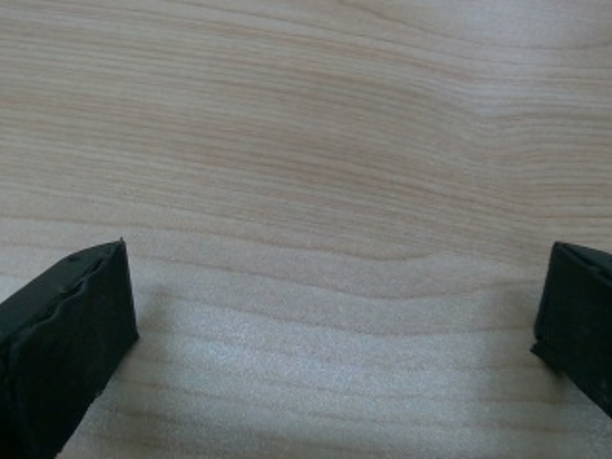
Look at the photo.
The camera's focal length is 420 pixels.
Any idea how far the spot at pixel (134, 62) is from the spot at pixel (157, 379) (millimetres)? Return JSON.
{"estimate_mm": 101}
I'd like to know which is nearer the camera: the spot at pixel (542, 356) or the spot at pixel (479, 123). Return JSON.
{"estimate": "spot at pixel (542, 356)"}
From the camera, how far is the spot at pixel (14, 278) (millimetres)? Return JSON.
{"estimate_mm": 101}
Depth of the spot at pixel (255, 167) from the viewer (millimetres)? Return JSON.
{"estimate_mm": 116}
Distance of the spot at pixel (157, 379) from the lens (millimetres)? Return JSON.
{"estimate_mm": 91}
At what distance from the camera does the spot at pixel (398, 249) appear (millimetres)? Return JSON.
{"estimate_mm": 106}
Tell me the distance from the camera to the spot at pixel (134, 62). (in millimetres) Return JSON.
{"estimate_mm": 134}
